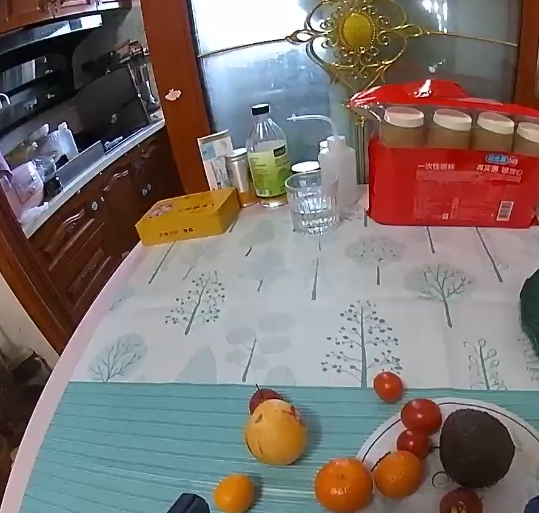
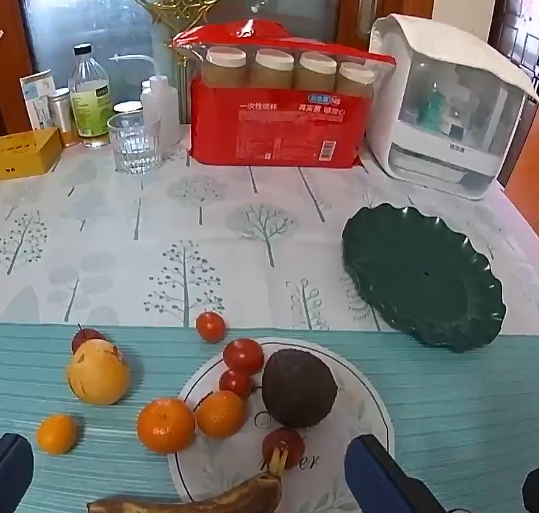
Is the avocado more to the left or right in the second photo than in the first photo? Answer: left
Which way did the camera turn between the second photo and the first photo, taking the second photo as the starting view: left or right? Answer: left
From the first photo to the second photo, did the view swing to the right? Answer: yes
